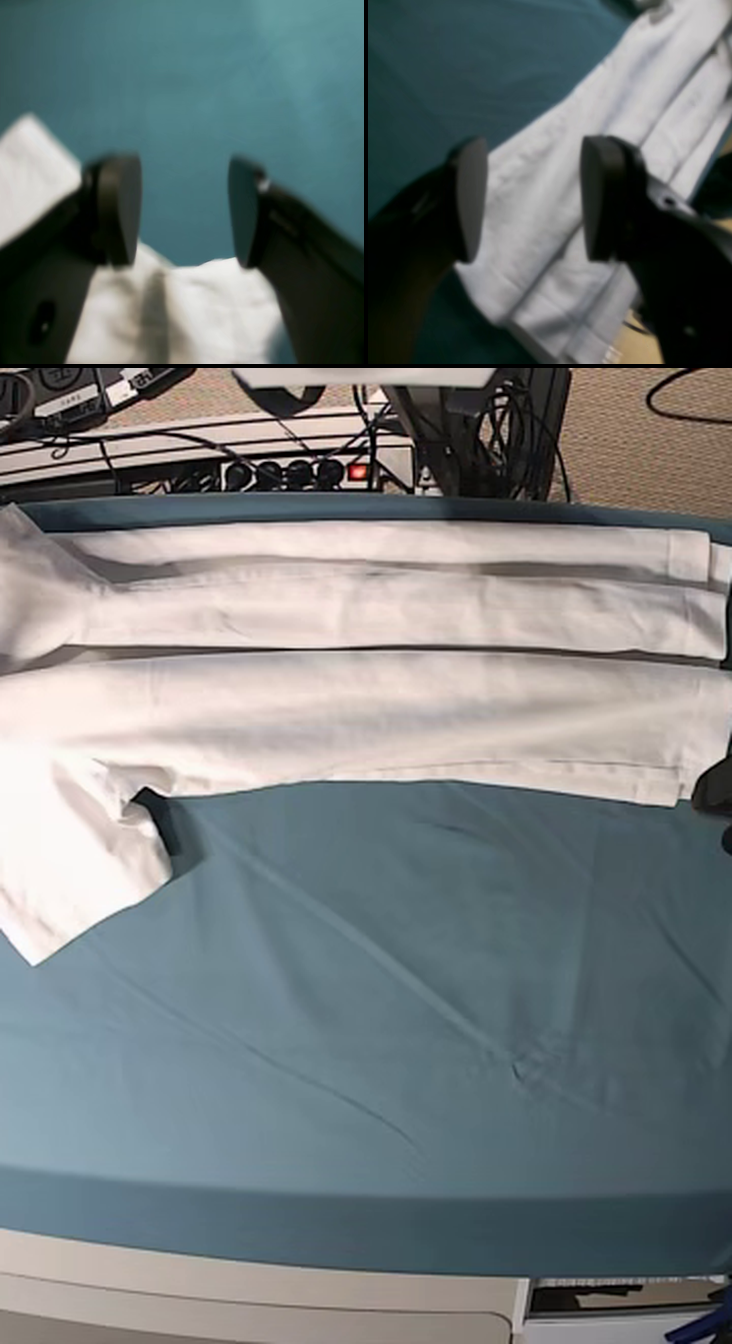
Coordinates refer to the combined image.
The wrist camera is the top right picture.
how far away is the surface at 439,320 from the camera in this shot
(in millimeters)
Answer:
218 millimeters
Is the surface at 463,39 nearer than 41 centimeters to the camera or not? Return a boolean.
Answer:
True
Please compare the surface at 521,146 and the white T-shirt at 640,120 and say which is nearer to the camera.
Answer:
The surface at 521,146
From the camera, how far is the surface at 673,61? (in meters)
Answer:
0.388 meters
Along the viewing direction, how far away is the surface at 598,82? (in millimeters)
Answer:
330 millimeters
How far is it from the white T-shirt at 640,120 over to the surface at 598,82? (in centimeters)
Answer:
6.4 centimeters
